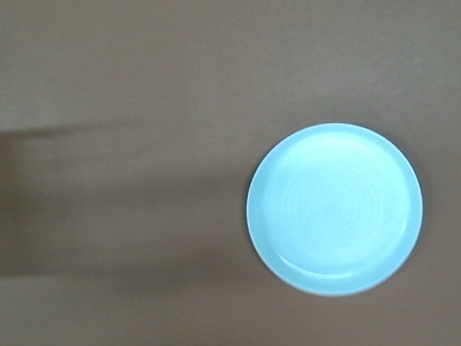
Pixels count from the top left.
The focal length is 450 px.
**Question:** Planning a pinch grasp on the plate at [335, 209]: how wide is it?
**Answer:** 0.188 meters

